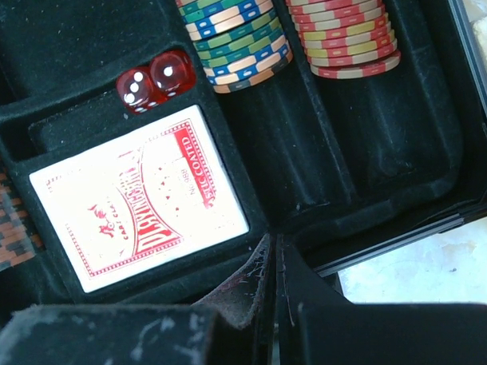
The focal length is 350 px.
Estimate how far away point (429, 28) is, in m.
0.14
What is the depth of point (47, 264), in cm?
19.0
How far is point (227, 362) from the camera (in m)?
0.04
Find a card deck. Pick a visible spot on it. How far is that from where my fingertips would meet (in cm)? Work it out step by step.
Where the fingertips would meet: at (278, 241), depth ≈ 14.9 cm
Card deck: at (141, 195), depth ≈ 16.5 cm
Ahead = object depth − fingertip depth = 16.5 − 14.9 = 1.6 cm
Right of the fingertips ≈ -6.6 cm
Down from the fingertips ≈ -2.0 cm
Distance = √(ahead² + right² + down²) = √(1.6² + (-6.6)² + (-2.0)²) = 7.1 cm
